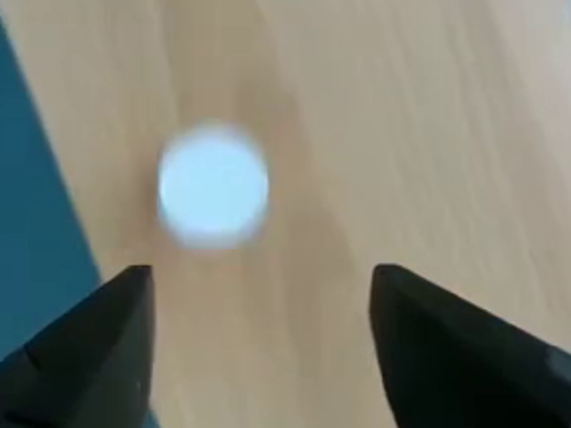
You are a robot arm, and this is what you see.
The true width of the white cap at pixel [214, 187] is 4 centimetres.
